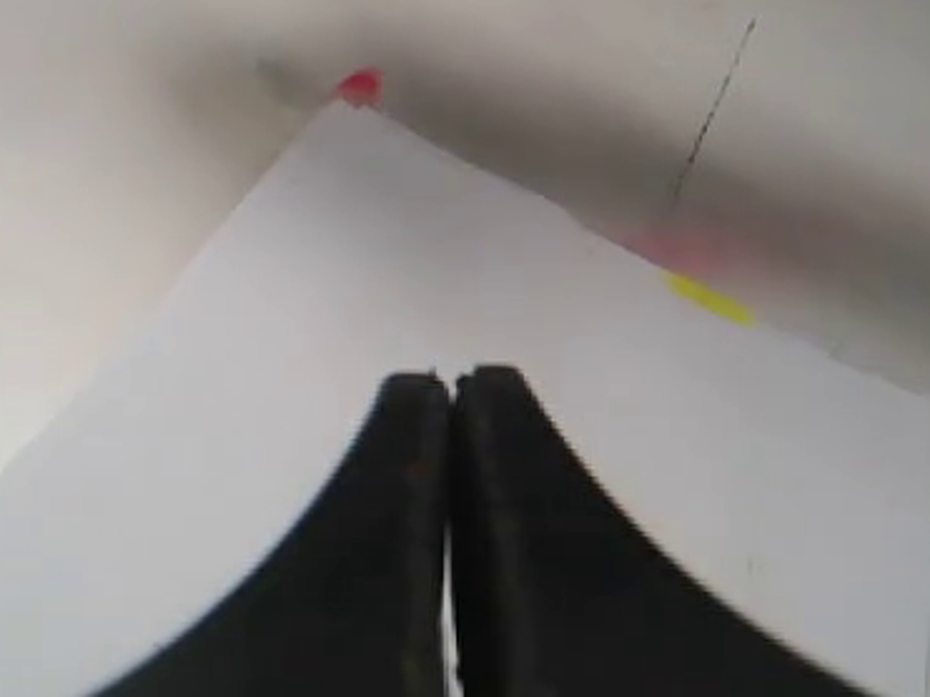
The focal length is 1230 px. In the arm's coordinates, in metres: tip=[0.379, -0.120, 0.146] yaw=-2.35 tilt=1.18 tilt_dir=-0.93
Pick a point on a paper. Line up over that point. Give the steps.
Paper: at (695, 414)
Going straight down, the gripper lands: below the picture
Error right in the picture ≈ 0.145 m
Error up in the picture ≈ 0.158 m
Picture right, in the arm's axes = (cos(yaw), sin(yaw)) = (cos(-2.35), sin(-2.35)) = (-0.703, -0.711)
Picture up, in the arm's axes = (-sin(yaw), cos(yaw)) = (0.711, -0.703)
Move = error right × picture right + error up × picture up = 0.145 × (-0.703, -0.711) + 0.158 × (0.711, -0.703) = (0.010, -0.214) m
Target = tip + move = (0.379, -0.120) + (0.010, -0.214) = (0.389, -0.334) m
Length of the move = √(0.010² + (-0.214)²) = 0.214 m
Lined up to begin with (within 0.02 m)? 0.214 ≥ 0.02, so no
